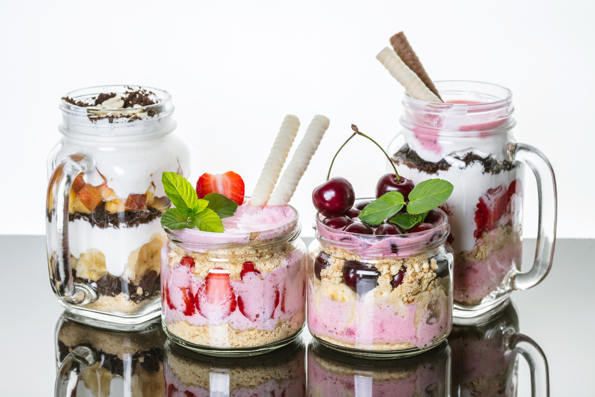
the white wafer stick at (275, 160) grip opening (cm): 0.9
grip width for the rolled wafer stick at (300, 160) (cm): 0.9
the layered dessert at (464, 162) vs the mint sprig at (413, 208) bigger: layered dessert
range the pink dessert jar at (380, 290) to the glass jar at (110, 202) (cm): 16.1
